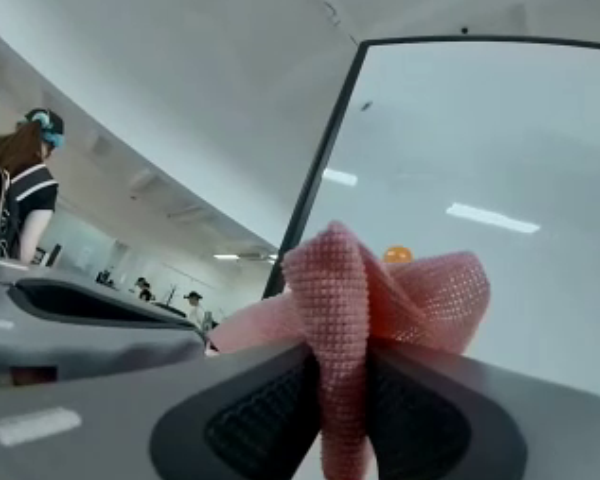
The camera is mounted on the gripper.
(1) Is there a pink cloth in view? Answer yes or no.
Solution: yes
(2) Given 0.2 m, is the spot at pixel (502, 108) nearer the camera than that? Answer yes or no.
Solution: no
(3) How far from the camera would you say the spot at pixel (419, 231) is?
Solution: Looks like 0.292 m.
